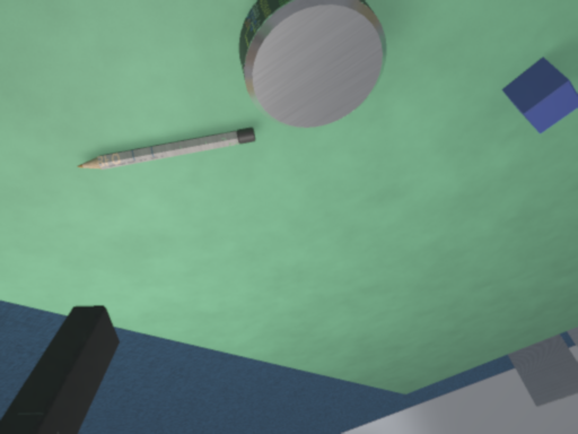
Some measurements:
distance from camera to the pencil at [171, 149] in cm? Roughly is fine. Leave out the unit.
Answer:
29
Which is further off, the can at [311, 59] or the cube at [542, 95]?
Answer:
cube
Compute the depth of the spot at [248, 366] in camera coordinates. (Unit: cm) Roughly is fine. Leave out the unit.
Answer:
248
